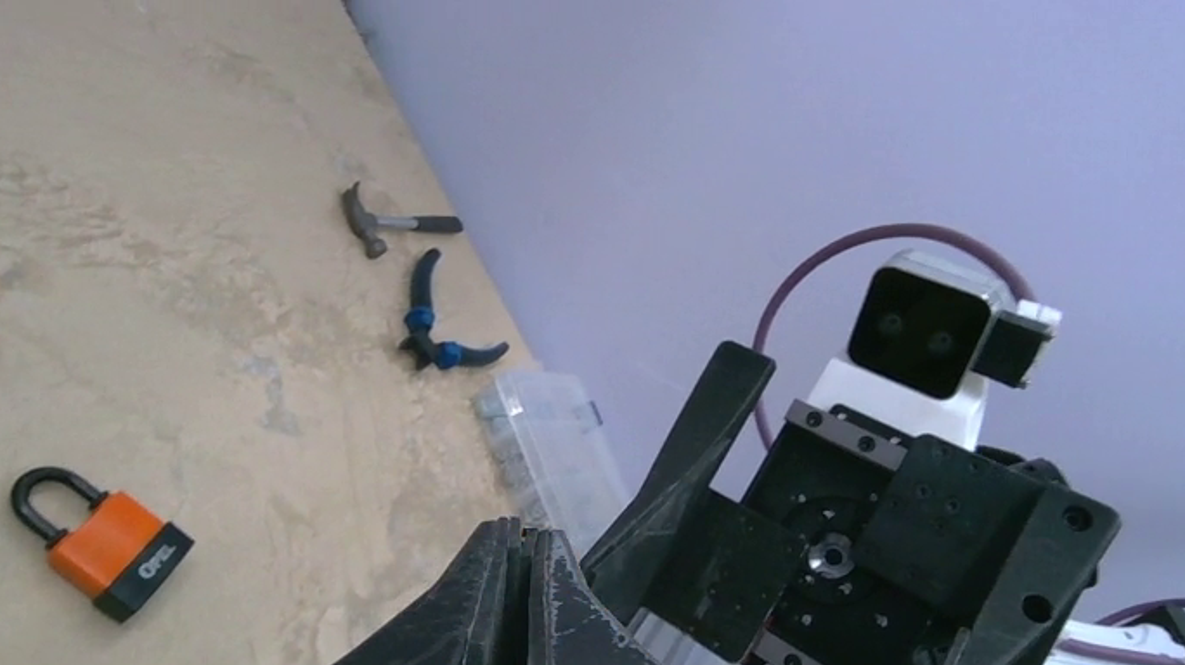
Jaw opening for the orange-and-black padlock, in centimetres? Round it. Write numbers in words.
Four centimetres
